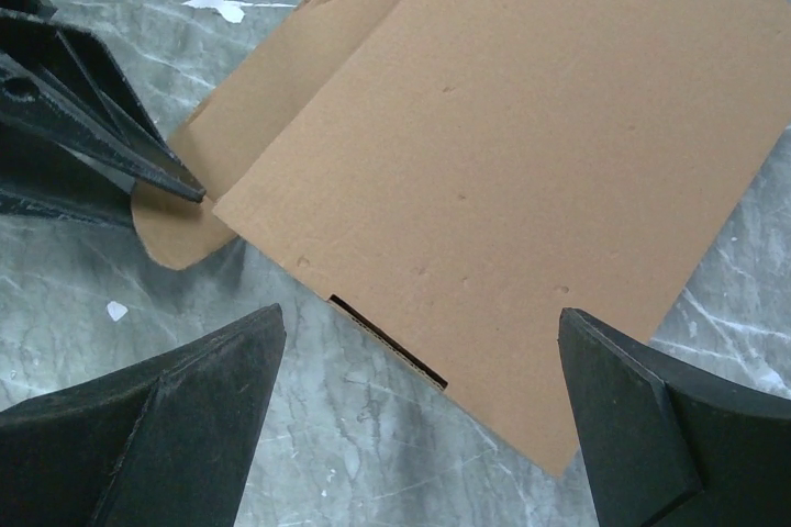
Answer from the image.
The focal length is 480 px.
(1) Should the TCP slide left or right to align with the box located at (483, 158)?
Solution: right
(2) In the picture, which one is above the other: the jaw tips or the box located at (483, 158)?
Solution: the box located at (483, 158)
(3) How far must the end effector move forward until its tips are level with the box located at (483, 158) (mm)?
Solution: 87 mm
